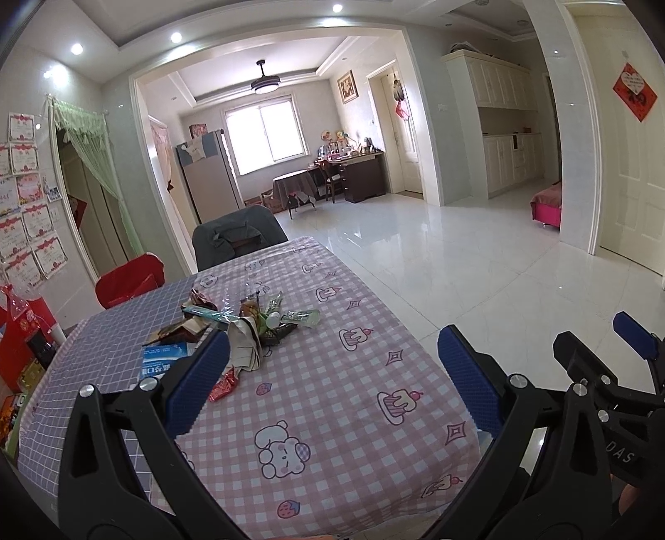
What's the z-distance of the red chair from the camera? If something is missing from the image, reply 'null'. 102 cm.
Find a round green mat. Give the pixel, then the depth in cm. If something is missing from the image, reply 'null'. null
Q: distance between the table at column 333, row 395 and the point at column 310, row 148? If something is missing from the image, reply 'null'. 534 cm.
